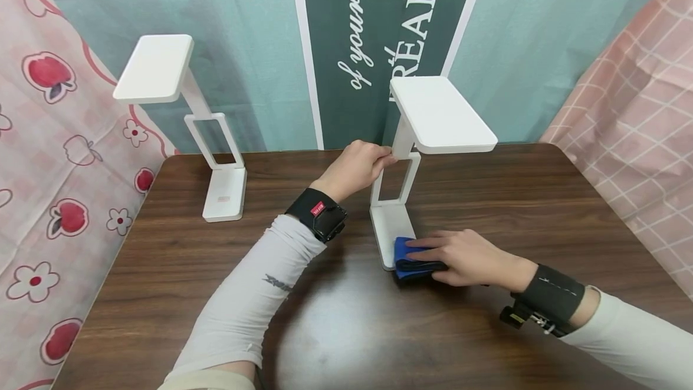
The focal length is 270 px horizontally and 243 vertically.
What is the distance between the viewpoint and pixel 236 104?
1.844ft

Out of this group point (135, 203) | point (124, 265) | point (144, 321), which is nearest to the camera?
point (144, 321)

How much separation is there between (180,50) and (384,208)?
0.432 m

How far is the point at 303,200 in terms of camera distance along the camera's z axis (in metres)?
0.370

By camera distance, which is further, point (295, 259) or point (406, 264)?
point (406, 264)

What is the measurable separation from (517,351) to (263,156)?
672 millimetres

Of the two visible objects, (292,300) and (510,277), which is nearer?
(510,277)

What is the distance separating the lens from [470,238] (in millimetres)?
400

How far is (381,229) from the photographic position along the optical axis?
0.518m

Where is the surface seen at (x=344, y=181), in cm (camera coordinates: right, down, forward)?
(-0.2, -2.1, 38.1)

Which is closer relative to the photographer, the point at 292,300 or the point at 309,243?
the point at 309,243

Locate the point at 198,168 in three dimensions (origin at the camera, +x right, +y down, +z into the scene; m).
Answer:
(-0.355, -0.071, 0.646)

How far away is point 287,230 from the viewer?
338mm

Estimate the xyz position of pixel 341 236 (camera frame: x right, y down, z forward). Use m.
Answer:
(-0.010, 0.093, 0.547)

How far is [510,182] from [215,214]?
25.62 inches

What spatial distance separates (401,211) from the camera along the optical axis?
54.5 cm

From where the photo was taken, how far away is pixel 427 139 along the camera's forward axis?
0.244m

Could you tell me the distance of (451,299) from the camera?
462mm

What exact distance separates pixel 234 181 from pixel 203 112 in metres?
0.165

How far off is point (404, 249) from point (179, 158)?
58.3 centimetres

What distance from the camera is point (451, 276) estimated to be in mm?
400

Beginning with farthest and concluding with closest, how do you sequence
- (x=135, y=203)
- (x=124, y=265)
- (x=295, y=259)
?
(x=135, y=203)
(x=124, y=265)
(x=295, y=259)

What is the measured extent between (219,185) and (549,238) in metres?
0.680
